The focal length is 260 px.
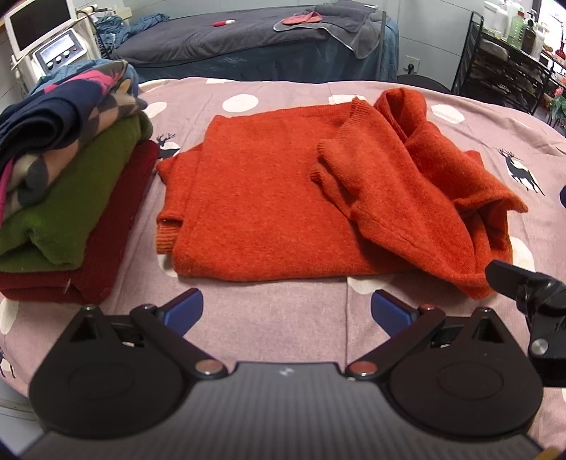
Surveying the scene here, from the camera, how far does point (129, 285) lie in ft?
0.814

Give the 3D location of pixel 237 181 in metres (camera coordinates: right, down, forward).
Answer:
(-0.055, -0.052, 0.300)

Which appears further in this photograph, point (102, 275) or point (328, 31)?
point (328, 31)

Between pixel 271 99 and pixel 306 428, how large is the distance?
0.495 m

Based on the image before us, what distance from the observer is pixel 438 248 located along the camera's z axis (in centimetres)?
20.8

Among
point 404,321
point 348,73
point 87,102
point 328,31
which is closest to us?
point 404,321

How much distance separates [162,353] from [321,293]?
0.187 meters

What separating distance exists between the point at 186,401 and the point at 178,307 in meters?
0.061

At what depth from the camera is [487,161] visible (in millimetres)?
307

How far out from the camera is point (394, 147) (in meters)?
0.266

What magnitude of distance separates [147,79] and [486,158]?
1.423 meters

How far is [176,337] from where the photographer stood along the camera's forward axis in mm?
71

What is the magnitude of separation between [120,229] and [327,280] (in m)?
0.235

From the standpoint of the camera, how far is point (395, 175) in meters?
0.245

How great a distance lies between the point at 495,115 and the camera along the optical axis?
0.355m

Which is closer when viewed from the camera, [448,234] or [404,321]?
[404,321]

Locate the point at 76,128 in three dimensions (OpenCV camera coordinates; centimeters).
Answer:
(-14.8, -6.9, 13.4)

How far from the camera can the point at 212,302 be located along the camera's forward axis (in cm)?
23.6

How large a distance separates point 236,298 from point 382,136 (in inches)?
9.48

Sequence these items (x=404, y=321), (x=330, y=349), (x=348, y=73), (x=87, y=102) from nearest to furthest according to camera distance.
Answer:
1. (x=404, y=321)
2. (x=87, y=102)
3. (x=330, y=349)
4. (x=348, y=73)

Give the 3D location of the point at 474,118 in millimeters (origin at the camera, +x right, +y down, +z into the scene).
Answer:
(360, -204, 370)

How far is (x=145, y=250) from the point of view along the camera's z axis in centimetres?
27.4

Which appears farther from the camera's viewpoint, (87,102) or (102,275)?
(102,275)
